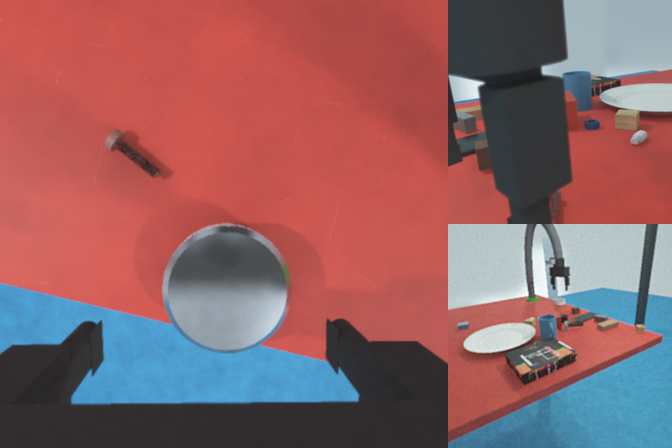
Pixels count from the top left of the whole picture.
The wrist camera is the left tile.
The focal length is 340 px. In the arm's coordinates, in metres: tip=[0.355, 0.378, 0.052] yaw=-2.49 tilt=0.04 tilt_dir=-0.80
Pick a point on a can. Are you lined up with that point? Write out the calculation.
Can: at (227, 289)
Where the gripper would land: (214, 303)
Gap right in the image ≈ 0.009 m
Gap up in the image ≈ 0.010 m
Image right, in the arm's axes = (cos(yaw), sin(yaw)) = (cos(-2.49), sin(-2.49)) = (-0.795, -0.606)
Image up, in the arm's axes = (-sin(yaw), cos(yaw)) = (0.606, -0.795)
Move = gap right × image right + gap up × image up = 0.009 × (-0.795, -0.606) + 0.010 × (0.606, -0.795) = (-0.001, -0.013) m
Goal = tip + move = (0.355, 0.378) + (-0.001, -0.013) = (0.354, 0.365) m
Distance to move = √((-0.001)² + (-0.013)²) = 0.013 m
Lined up (within 0.02 m)? 0.013 < 0.02, so yes
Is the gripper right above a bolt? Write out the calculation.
Bolt: at (130, 152)
Where the gripper would land: (214, 303)
Gap right in the image ≈ -0.059 m
Gap up in the image ≈ 0.101 m
Image right, in the arm's axes = (cos(yaw), sin(yaw)) = (cos(-2.49), sin(-2.49)) = (-0.795, -0.606)
Image up, in the arm's axes = (-sin(yaw), cos(yaw)) = (0.606, -0.795)
Move = gap right × image right + gap up × image up = -0.059 × (-0.795, -0.606) + 0.101 × (0.606, -0.795) = (0.108, -0.045) m
Goal = tip + move = (0.355, 0.378) + (0.108, -0.045) = (0.463, 0.333) m
Distance to move = √(0.108² + (-0.045)²) = 0.117 m
Lined up (within 0.02 m)? 0.117 ≥ 0.02, so no
